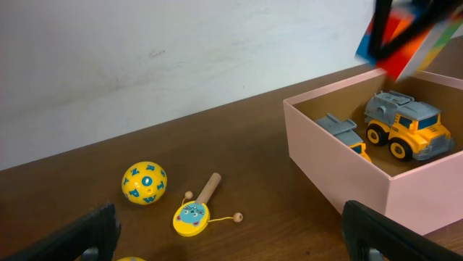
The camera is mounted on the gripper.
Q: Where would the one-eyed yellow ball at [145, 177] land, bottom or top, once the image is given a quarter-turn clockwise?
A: top
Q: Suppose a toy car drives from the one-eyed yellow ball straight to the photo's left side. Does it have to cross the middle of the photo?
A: no
